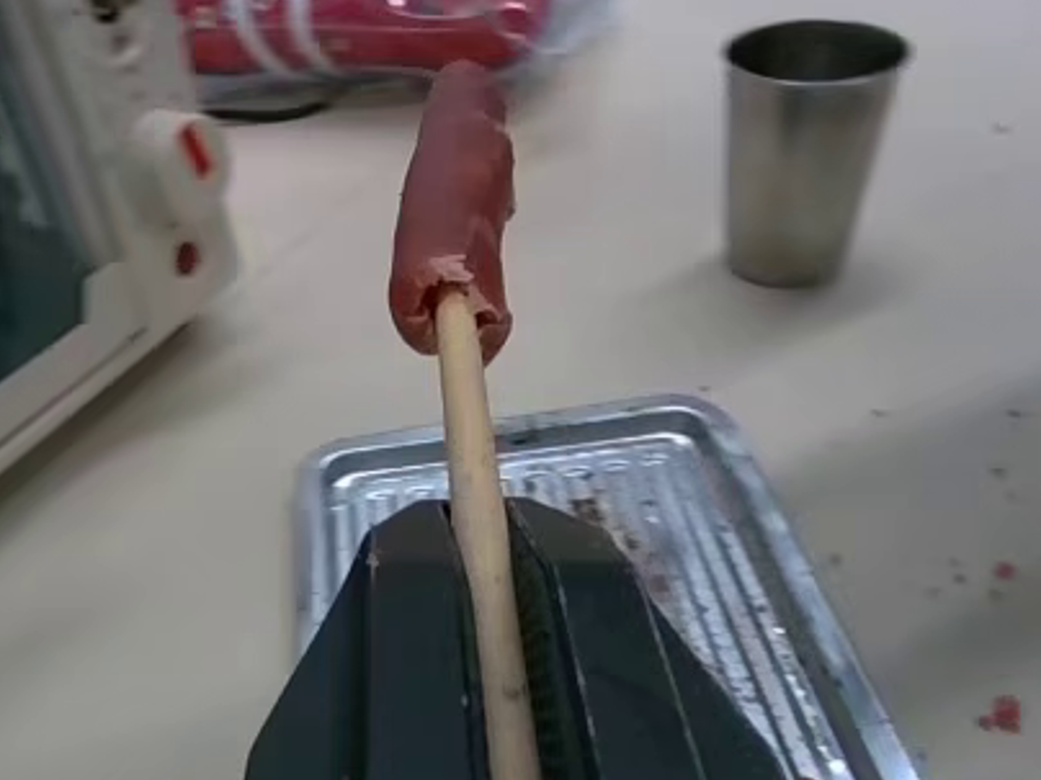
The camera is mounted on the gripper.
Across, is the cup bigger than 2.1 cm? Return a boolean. True
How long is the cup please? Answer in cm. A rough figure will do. 10 cm
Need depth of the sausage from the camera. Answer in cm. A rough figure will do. 13 cm
